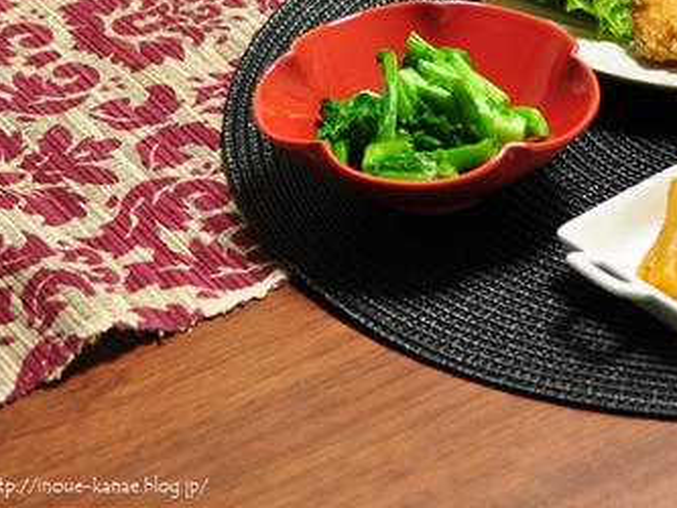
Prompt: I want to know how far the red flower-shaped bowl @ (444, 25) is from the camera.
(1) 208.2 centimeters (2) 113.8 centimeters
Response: (2)

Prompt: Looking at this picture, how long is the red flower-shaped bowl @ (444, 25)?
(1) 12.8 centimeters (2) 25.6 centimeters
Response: (1)

